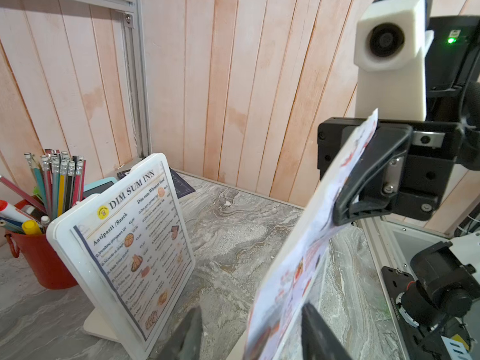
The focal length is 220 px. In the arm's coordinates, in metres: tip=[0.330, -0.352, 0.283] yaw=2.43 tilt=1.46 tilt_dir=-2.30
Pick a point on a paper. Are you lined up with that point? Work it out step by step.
Paper: pixel (285, 278)
Going straight down, the gripper lands at: (251, 313)
Offset right in the picture ≈ 0.011 m
Offset up in the picture ≈ 0.004 m
Picture right, in the arm's axes = (cos(yaw), sin(yaw)) = (cos(2.43), sin(2.43)) = (-0.757, 0.653)
Picture up, in the arm's axes = (-sin(yaw), cos(yaw)) = (-0.653, -0.757)
Move = offset right × picture right + offset up × picture up = 0.011 × (-0.757, 0.653) + 0.004 × (-0.653, -0.757) = (-0.011, 0.004) m
Goal = tip + move = (0.330, -0.352) + (-0.011, 0.004) = (0.319, -0.348) m
Distance to move = √((-0.011)² + 0.004²) = 0.012 m
Lined up (within 0.02 m)? 0.012 < 0.02, so yes
